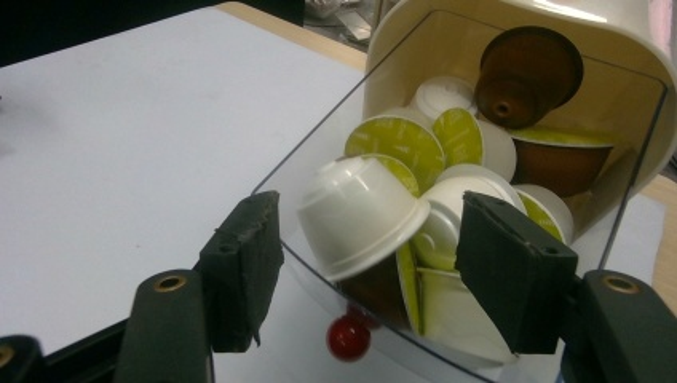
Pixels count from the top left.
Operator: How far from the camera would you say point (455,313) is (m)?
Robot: 0.124 m
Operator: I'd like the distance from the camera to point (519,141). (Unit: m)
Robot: 0.173 m
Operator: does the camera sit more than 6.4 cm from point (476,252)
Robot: yep
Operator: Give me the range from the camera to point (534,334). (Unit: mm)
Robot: 72 mm
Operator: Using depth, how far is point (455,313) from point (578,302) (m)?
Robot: 0.063 m
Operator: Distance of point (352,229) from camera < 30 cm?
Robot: yep
